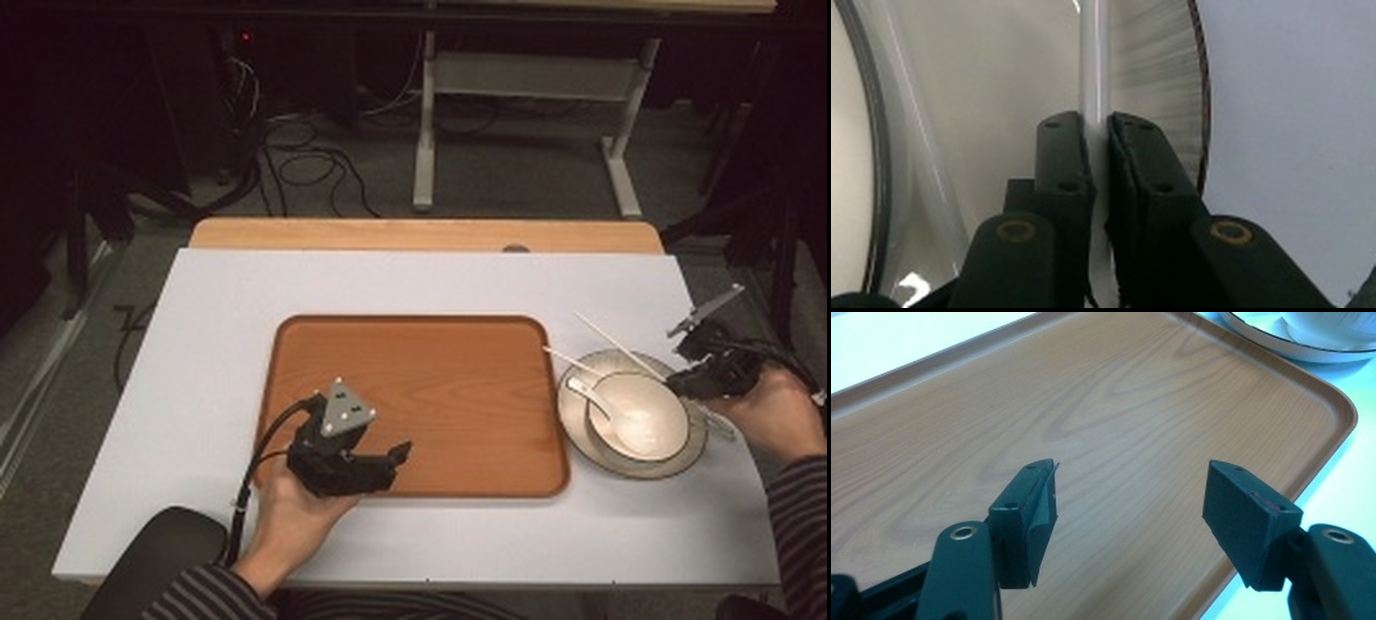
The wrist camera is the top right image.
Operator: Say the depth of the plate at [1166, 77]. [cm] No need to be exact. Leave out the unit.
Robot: 12
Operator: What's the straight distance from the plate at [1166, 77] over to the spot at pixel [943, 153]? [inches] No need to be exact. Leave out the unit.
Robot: 2
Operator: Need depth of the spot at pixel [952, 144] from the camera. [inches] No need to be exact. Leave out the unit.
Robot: 5
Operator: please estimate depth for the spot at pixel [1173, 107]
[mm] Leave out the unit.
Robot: 119
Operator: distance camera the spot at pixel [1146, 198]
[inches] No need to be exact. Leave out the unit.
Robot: 3
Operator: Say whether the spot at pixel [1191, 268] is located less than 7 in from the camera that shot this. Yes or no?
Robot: Yes.
